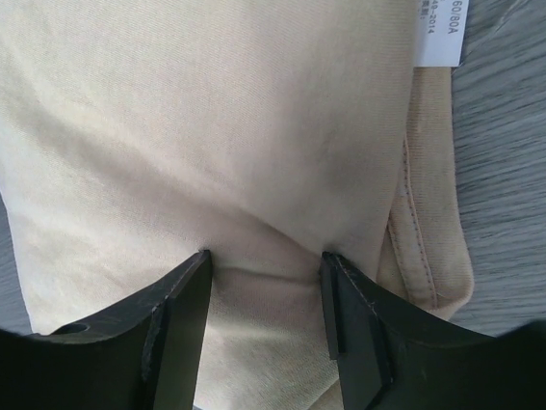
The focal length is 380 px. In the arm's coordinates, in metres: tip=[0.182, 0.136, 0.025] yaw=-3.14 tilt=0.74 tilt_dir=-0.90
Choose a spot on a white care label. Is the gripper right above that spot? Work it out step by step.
White care label: pixel (442, 8)
Going straight down, the gripper lands at: (266, 266)
Offset right in the picture ≈ 0.051 m
Offset up in the picture ≈ 0.089 m
Picture right, in the arm's axes = (cos(yaw), sin(yaw)) = (cos(-3.14), sin(-3.14)) = (-1.000, -0.002)
Picture up, in the arm's axes = (-sin(yaw), cos(yaw)) = (0.002, -1.000)
Move = offset right * picture right + offset up * picture up = 0.051 * (-1.000, -0.002) + 0.089 * (0.002, -1.000) = (-0.051, -0.089) m
Target = tip + move = (0.182, 0.136) + (-0.051, -0.089) = (0.131, 0.047) m
Length of the move = sqrt((-0.051)^2 + (-0.089)^2) = 0.103 m
Lined up (within 0.02 m)? 0.103 >= 0.02, so no
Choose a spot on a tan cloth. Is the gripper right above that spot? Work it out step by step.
Tan cloth: pixel (164, 124)
Going straight down, the gripper lands at: (266, 266)
Offset right in the picture ≈ -0.042 m
Offset up in the picture ≈ 0.053 m
Picture right, in the arm's axes = (cos(yaw), sin(yaw)) = (cos(-3.14), sin(-3.14)) = (-1.000, -0.002)
Picture up, in the arm's axes = (-sin(yaw), cos(yaw)) = (0.002, -1.000)
Move = offset right * picture right + offset up * picture up = -0.042 * (-1.000, -0.002) + 0.053 * (0.002, -1.000) = (0.042, -0.053) m
Target = tip + move = (0.182, 0.136) + (0.042, -0.053) = (0.224, 0.083) m
Length of the move = sqrt(0.042^2 + (-0.053)^2) = 0.068 m
Lined up (within 0.02 m)? 0.068 >= 0.02, so no
